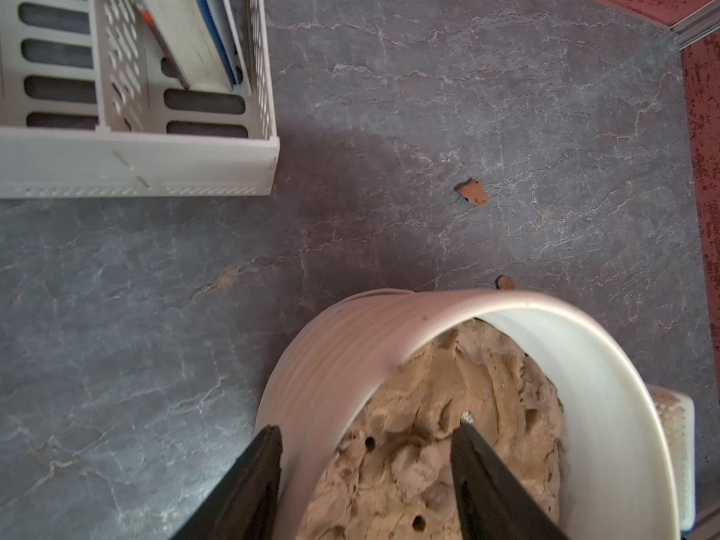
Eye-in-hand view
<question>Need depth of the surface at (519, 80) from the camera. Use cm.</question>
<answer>Approximately 37.0 centimetres</answer>
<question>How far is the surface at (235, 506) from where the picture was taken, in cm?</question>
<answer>Approximately 6.6 centimetres</answer>
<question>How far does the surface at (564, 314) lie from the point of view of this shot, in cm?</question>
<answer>Approximately 13.2 centimetres</answer>
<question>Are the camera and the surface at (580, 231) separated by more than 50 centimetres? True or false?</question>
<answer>False</answer>
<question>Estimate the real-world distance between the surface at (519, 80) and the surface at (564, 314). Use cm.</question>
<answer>Approximately 35.3 centimetres</answer>
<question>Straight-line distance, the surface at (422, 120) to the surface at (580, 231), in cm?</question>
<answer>Approximately 25.7 centimetres</answer>
